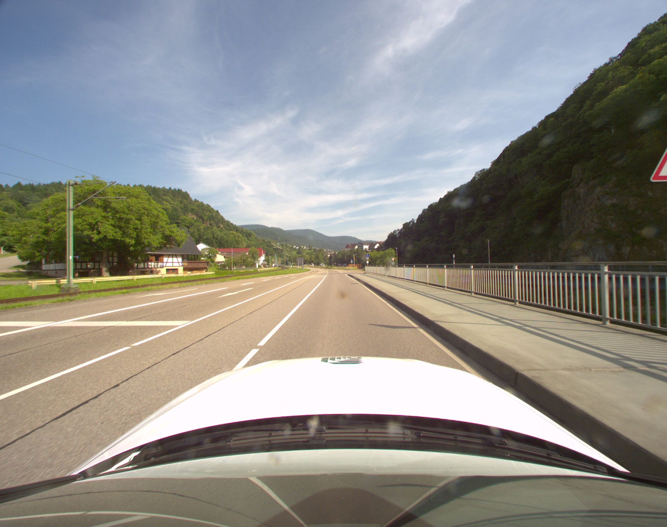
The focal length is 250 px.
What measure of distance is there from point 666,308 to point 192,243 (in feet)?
251

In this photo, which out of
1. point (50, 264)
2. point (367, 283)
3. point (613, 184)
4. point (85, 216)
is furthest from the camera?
point (613, 184)

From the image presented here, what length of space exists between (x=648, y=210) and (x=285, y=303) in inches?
2835

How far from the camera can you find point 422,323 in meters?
6.12

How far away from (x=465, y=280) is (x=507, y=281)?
2602 mm

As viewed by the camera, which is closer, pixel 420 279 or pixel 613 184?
pixel 420 279

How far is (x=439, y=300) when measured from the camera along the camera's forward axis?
8631 millimetres

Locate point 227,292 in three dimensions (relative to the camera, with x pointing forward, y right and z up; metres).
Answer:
(14.28, -6.34, -1.74)

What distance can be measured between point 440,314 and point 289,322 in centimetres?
391

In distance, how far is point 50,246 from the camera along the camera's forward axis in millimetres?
29651

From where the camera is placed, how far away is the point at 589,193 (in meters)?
70.5

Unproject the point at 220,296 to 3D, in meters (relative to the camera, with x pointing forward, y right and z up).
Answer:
(12.38, -5.83, -1.70)

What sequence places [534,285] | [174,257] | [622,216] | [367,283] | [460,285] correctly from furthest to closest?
1. [622,216]
2. [174,257]
3. [367,283]
4. [460,285]
5. [534,285]

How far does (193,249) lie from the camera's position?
49.2 metres

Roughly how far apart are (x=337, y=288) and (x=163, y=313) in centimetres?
968

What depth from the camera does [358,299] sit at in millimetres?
10931

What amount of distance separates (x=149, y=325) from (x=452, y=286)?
36.9ft

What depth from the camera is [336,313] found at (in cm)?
772

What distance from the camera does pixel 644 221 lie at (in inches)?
1832

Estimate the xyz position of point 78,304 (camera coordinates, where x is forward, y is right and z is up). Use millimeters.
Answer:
(10046, -10456, -1698)

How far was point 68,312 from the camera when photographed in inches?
329

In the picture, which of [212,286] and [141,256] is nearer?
[212,286]

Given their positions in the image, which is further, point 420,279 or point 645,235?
point 645,235
